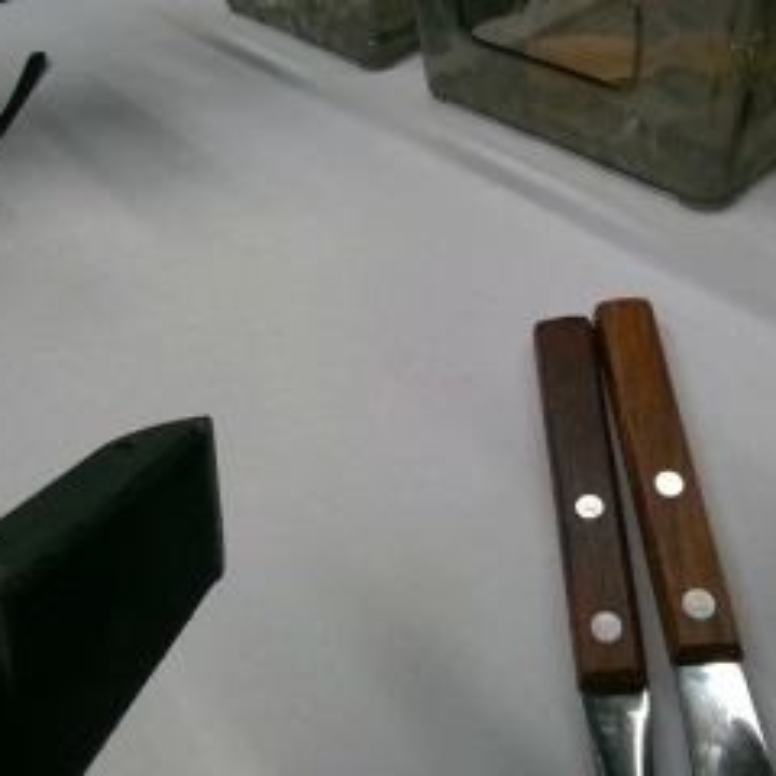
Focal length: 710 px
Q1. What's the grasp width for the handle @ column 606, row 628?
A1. 1.4 cm or so.

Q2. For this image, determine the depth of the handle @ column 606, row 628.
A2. Around 13.0 cm.

